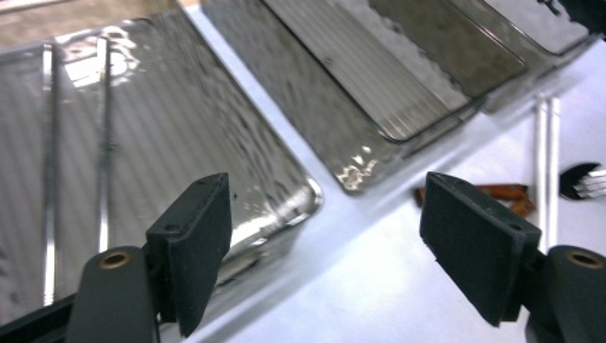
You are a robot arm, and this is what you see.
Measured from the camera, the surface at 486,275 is seven centimetres away.
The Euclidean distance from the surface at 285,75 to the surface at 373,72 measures twelve centimetres.
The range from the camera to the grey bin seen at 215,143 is twenty-four centimetres.
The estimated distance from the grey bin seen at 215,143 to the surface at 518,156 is twenty-eight centimetres.
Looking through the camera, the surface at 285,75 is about twenty-four centimetres away.
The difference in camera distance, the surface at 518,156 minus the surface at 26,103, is six centimetres.
